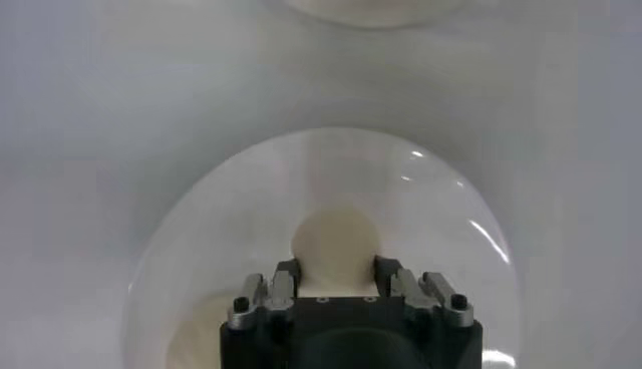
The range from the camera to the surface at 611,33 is 30.6 centimetres.
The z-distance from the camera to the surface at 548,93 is 29.7 centimetres.
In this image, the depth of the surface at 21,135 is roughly 23.0 centimetres.
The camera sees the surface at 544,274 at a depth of 30.2 centimetres.
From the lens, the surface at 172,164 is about 24.7 centimetres away.
